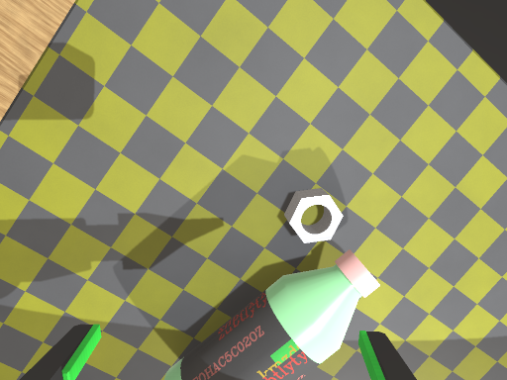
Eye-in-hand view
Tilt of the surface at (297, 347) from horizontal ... 11 degrees
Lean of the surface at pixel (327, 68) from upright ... 90 degrees
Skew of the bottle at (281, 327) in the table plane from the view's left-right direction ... 40 degrees
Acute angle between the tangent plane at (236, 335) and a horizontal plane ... 70 degrees
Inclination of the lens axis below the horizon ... 73 degrees
